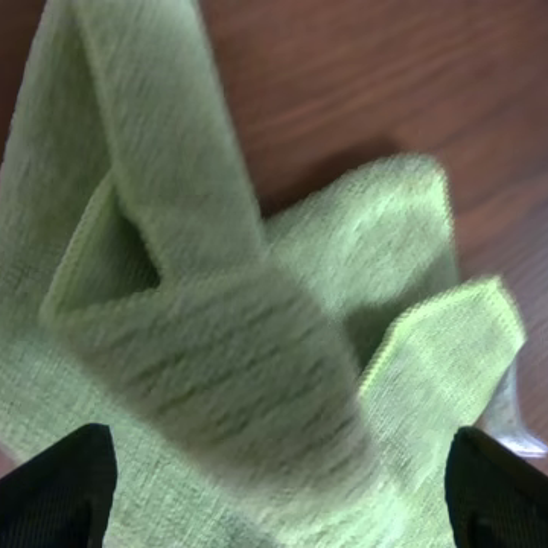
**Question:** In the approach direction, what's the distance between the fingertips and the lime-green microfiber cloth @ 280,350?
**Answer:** 2.3 cm

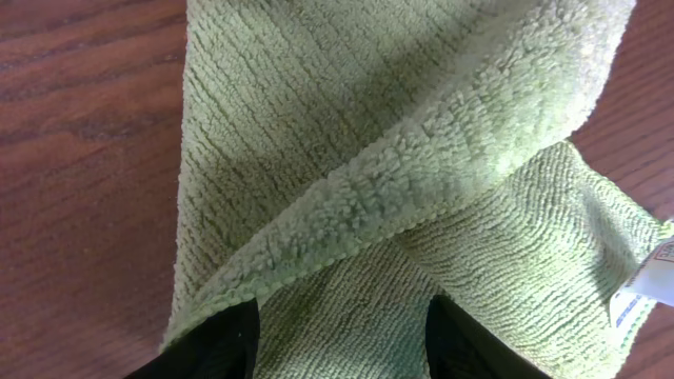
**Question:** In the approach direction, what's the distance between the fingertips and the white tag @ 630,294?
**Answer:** 0.5 cm

